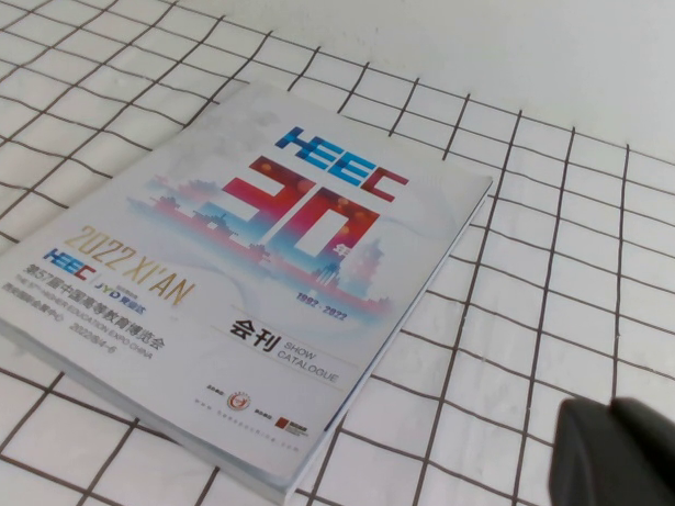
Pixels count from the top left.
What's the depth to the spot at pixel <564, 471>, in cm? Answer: 11.0 centimetres
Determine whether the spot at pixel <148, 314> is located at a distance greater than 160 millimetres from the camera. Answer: yes
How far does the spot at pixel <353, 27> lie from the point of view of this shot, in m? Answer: 0.598 metres
